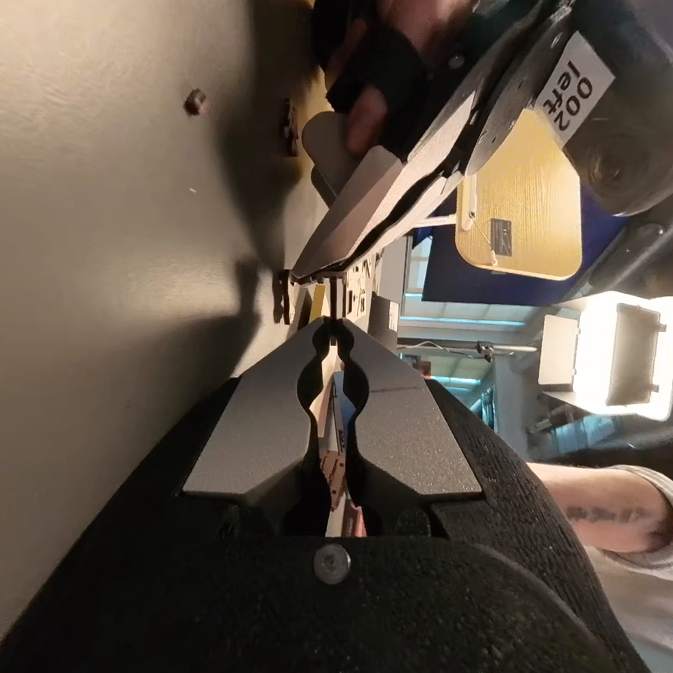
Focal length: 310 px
What is the distance between the camera and pixel x=633, y=194?
A) 14.9 inches B) 24.0 inches C) 9.2 inches D) 5.7 inches

D

Estimate how far from the lens pixel x=457, y=264 is.
A) 43.3 inches B) 81.9 inches

B

Given 46 inches, is pixel x=665, y=384 nearer the camera than that?
A) No B) Yes

B

How far is pixel x=55, y=389 from me, looking through this camera?
A) 1.1 inches B) 0.6 inches C) 2.0 inches D) 3.8 inches

C

Range to pixel x=109, y=507?
A) 0.5 inches B) 2.4 inches C) 1.1 inches

B

Determine the distance from pixel x=55, y=389 to pixel x=457, y=264.
A) 40.7 inches B) 192.6 inches C) 88.5 inches

C

